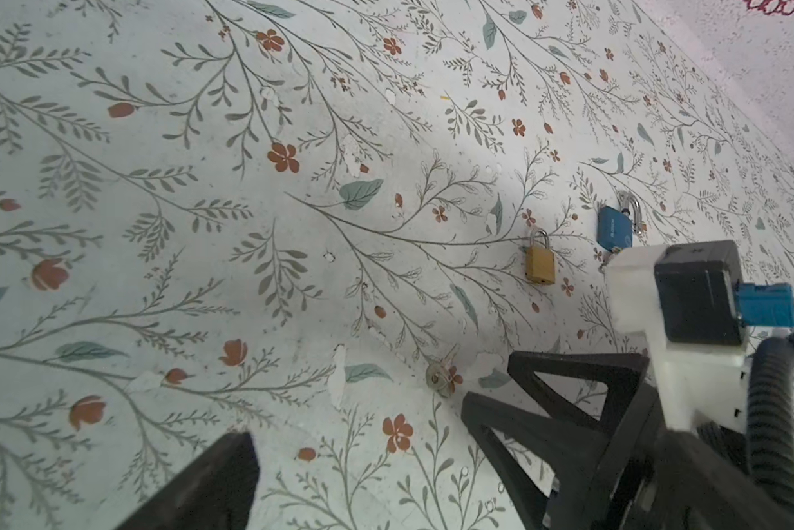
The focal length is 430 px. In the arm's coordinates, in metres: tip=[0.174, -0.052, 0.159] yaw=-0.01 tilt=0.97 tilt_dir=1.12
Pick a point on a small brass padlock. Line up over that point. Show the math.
Small brass padlock: at (539, 264)
Going straight down, the gripper lands at: (284, 422)
Error right in the image ≈ 0.175 m
Error up in the image ≈ 0.099 m
Image right, in the arm's axes = (cos(yaw), sin(yaw)) = (cos(-0.01), sin(-0.01)) = (1.000, -0.010)
Image up, in the arm's axes = (-sin(yaw), cos(yaw)) = (0.010, 1.000)
Move = error right × image right + error up × image up = 0.175 × (1.000, -0.010) + 0.099 × (0.010, 1.000) = (0.176, 0.097) m
New position = tip + move = (0.174, -0.052) + (0.176, 0.097) = (0.350, 0.045) m
Length of the move = √(0.176² + 0.097²) = 0.201 m
Lined up before the move (within 0.02 m)? 0.201 ≥ 0.02, so no
